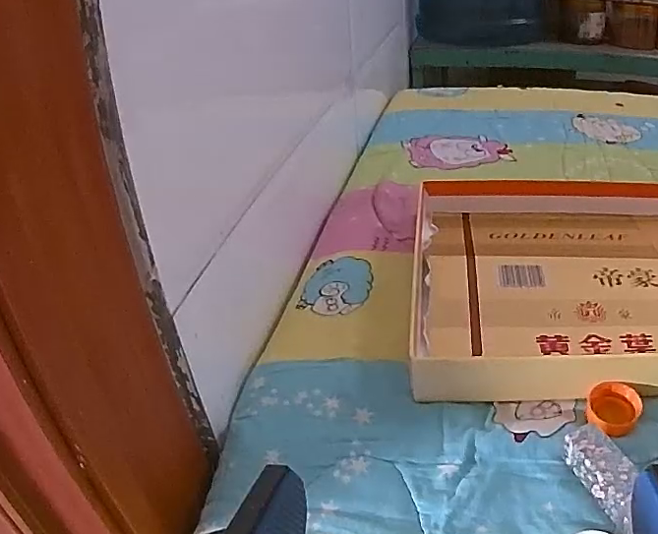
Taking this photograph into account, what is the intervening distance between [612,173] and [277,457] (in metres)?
0.453

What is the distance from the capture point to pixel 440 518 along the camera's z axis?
26.1 centimetres

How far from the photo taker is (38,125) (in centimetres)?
19.9

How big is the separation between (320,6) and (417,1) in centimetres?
75.0

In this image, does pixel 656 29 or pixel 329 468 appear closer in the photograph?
pixel 329 468

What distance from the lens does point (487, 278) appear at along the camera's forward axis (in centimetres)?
41.1

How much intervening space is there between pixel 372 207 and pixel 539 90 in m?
0.448

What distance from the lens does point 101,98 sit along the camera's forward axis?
9.10 inches

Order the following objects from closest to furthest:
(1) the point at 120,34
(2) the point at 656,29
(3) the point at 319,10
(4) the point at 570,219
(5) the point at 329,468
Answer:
(1) the point at 120,34 → (5) the point at 329,468 → (4) the point at 570,219 → (3) the point at 319,10 → (2) the point at 656,29

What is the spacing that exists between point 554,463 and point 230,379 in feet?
0.626

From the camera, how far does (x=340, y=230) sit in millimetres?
512

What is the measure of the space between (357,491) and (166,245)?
15.2 cm

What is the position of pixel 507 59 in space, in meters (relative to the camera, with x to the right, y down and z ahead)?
(0.322, -0.402, 1.073)

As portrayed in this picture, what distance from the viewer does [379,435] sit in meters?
0.312

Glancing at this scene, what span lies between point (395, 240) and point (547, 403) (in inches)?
8.31

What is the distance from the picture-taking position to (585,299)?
380mm

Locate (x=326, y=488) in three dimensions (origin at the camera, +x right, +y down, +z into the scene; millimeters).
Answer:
(-4, 109, 288)

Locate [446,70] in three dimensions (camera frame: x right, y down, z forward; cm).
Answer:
(22.4, -40.3, 117.3)

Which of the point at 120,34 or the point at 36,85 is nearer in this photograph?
the point at 36,85

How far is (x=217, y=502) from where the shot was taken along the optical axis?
11.39 inches

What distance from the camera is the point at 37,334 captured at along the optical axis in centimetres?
20.7

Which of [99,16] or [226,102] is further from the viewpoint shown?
[226,102]

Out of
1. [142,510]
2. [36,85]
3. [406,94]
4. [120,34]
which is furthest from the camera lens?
[406,94]
